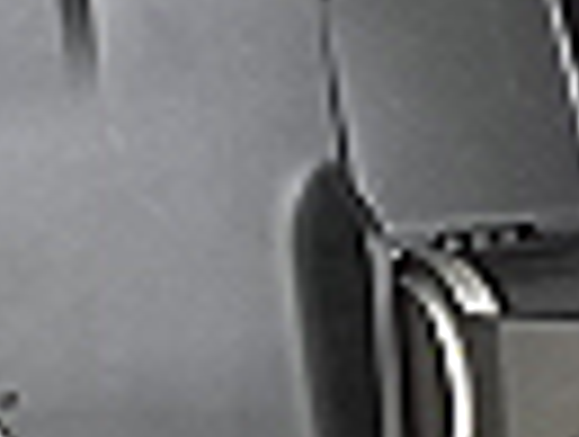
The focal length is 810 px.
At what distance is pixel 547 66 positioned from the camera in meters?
0.532

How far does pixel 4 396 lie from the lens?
0.379 m

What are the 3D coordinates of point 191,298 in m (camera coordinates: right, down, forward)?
(-0.048, 0.040, 0.405)

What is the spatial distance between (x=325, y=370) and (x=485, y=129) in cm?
19.8

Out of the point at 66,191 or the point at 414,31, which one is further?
the point at 414,31

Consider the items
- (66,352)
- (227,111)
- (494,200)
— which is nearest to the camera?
(66,352)

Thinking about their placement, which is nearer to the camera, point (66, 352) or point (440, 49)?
point (66, 352)

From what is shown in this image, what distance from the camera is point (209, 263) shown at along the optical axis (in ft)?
1.347

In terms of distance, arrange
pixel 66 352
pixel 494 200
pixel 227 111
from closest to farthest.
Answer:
pixel 66 352 < pixel 227 111 < pixel 494 200

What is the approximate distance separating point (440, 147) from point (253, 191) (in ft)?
0.448

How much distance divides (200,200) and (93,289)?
0.225ft

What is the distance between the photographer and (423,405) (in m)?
0.373

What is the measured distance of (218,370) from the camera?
401 mm

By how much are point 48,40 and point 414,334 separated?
0.230 m

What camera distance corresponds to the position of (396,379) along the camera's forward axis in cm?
38.4

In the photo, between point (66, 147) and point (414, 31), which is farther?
point (414, 31)

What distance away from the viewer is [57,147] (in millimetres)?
405

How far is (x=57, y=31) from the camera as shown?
0.413 m

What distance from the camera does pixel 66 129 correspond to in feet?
1.339

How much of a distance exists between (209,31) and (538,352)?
0.238 meters

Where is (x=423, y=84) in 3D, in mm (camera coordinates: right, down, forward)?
(84, -83, 503)

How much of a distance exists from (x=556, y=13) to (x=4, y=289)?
15.38 inches

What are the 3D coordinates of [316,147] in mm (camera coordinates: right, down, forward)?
(15, -38, 436)
